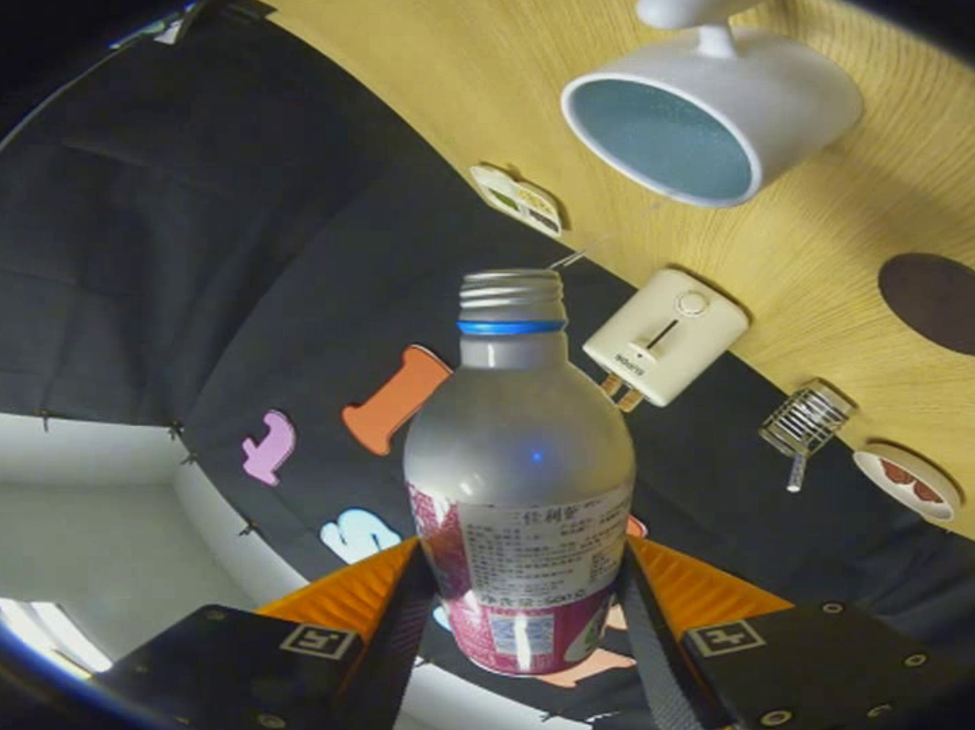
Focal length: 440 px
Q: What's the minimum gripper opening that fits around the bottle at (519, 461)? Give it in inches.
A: 2.2 inches.
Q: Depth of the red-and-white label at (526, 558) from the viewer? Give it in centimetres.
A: 9.8 centimetres.
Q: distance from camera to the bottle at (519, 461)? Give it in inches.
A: 3.7 inches.
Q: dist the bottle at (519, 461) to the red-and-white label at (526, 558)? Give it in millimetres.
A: 29 millimetres.
